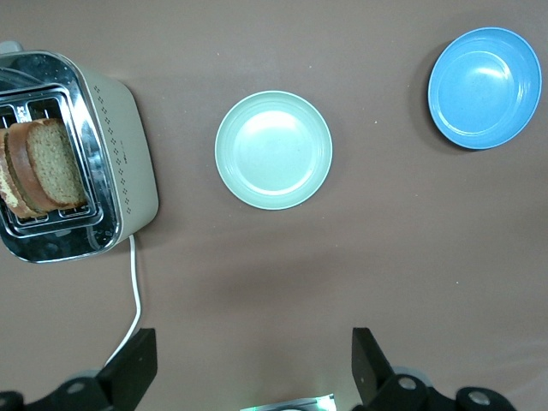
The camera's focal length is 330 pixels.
If the end effector travels 4 inches straight along where it's pointed, does it stop short of the toaster? Return JSON. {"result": true}
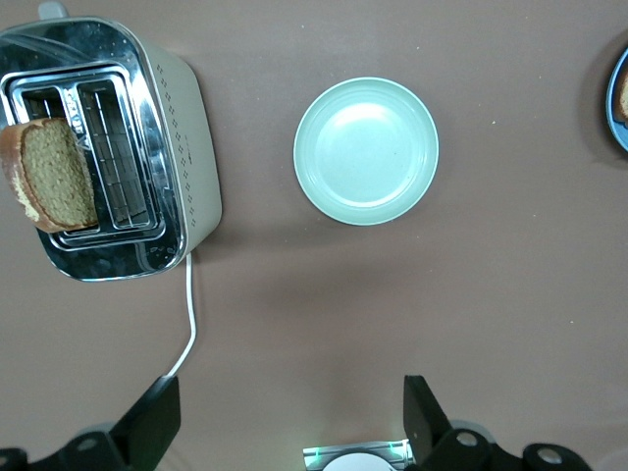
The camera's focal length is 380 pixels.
If the end effector travels 20 inches straight along where it's pointed, does it stop short of the mint-green plate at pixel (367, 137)? Return JSON. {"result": false}
